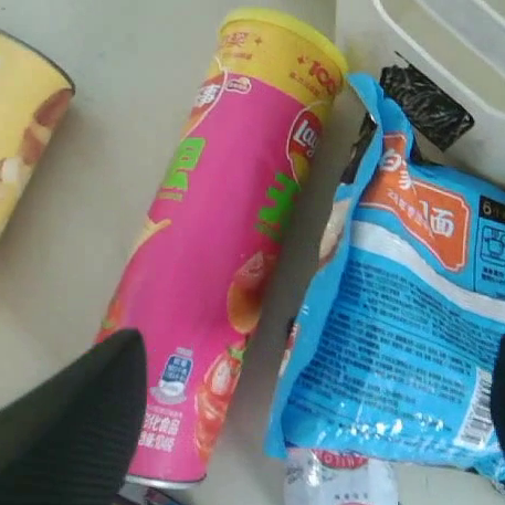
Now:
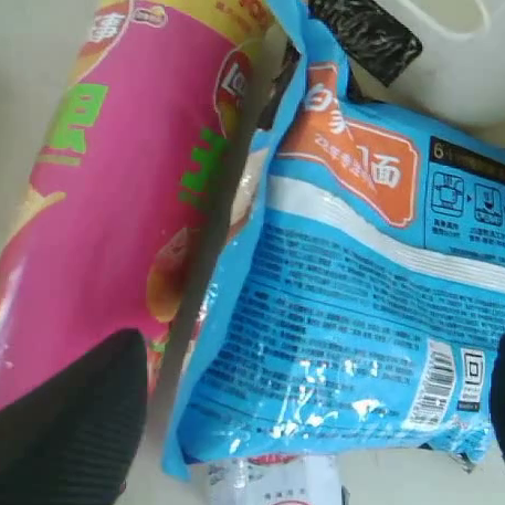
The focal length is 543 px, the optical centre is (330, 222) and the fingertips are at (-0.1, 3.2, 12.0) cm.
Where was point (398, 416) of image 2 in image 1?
[450, 432]
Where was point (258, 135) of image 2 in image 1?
[341, 187]
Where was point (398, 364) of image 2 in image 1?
[452, 385]
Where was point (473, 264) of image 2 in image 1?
out of view
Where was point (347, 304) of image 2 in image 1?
[412, 329]
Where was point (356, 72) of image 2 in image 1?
[418, 139]
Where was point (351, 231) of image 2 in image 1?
[416, 270]
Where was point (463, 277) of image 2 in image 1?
out of view
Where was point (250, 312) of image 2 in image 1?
[334, 329]
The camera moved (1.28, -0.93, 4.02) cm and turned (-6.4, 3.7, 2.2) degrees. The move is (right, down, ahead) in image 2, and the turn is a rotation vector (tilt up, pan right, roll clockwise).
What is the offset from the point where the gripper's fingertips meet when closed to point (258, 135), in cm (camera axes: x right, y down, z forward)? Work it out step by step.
Same point in image 1: (341, 187)
Lens distortion: small
Corrected for the turn = (341, 187) rotated by (6.4, -3.7, -2.2) degrees = (303, 126)
Disparity in x = 303 − 258 = 45 px
Pixels from centre = 303 − 330 = -27 px
Depth = (focal length × move right − pixels from centre × move ahead) ÷ disparity = (543 × 1.28 − (-27) × 4.02) ÷ 45 = (695.04 − (-108.54)) ÷ 45 = 803.58 ÷ 45 = 17.9 cm
Right of the camera = (x − centre x) × depth ÷ focal length = (258 − 330) × 17.9 ÷ 543 = -2.4 cm
Down from the camera = (y − centre y) × depth ÷ focal length = (135 − 222) × 17.9 ÷ 543 = -2.9 cm
Offset = (right, down, depth) − fingertips = (-2.4, -2.9, 17.9) − (-0.1, 3.2, 12.0) = (-2.3, -6.1, 5.9) cm
Is that point where the fingertips would close? no
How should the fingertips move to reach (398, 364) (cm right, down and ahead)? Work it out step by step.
Same point in image 1: (452, 385)
Lens distortion: small
Corrected for the turn = (452, 385) rotated by (6.4, -3.7, -2.2) degrees = (418, 315)
Disparity in y = 315 − 364 = -49 px
Pixels from centre = 315 − 222 = 93 px
Depth = (focal length × move down − pixels from centre × move ahead) ÷ disparity = (543 × (-0.93) − 93 × 4.02) ÷ (-49) = (-504.99 − 373.86) ÷ (-49) = -878.85 ÷ (-49) = 17.9 cm
Right of the camera = (x − centre x) × depth ÷ focal length = (398 − 330) × 17.9 ÷ 543 = 2.2 cm
Down from the camera = (y − centre y) × depth ÷ focal length = (364 − 222) × 17.9 ÷ 543 = 4.7 cm
Offset = (right, down, depth) − fingertips = (2.2, 4.7, 17.9) − (-0.1, 3.2, 12.0) = (2.3, 1.5, 5.9) cm
Is that point where the fingertips would close? no
